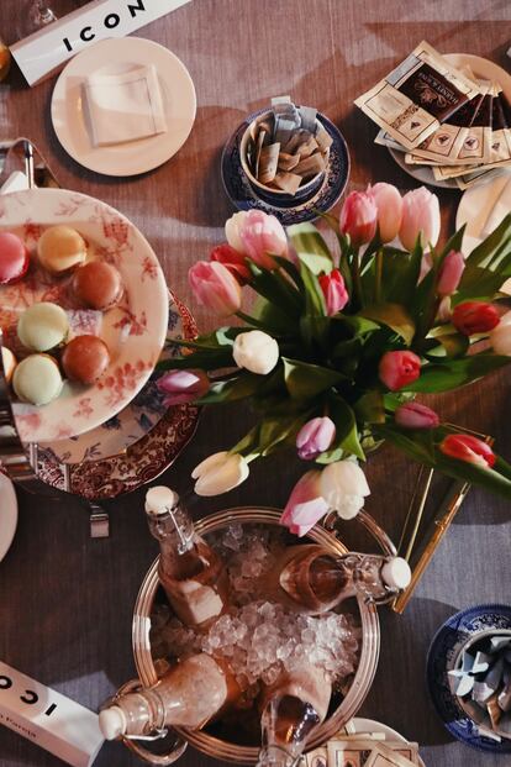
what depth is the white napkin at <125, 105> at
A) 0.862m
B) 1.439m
B
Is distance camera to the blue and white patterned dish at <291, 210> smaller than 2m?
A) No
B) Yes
B
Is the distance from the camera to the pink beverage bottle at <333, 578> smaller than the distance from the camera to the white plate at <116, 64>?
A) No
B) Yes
B
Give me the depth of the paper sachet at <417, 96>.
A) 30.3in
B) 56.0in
B
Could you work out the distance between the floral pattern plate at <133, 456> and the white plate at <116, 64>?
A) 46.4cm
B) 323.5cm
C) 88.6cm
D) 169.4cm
A
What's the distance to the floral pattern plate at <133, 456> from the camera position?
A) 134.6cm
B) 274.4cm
A
